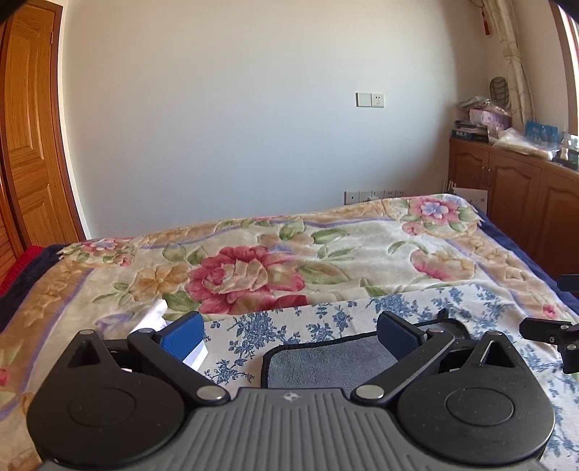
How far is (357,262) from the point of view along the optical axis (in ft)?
1.76

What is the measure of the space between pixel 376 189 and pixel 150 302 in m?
1.29

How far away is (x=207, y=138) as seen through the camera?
121.3 centimetres

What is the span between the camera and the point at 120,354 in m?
0.08

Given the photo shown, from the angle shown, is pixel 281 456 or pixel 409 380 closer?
pixel 281 456

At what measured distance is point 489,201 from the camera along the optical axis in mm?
1090

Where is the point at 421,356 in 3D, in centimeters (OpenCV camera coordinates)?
(4.2, 3.4, 7.5)

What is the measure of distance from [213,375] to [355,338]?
188mm

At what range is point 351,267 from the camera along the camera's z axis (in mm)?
527

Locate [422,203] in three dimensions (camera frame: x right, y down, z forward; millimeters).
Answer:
(394, -144, 747)

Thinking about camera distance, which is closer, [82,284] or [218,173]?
[82,284]

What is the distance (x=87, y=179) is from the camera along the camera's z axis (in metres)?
1.19

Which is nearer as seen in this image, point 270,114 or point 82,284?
point 82,284

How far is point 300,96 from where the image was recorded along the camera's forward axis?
1.17m

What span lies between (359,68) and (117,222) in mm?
1586

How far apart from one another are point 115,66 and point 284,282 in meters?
1.45

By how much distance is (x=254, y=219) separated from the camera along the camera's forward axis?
29.05 inches
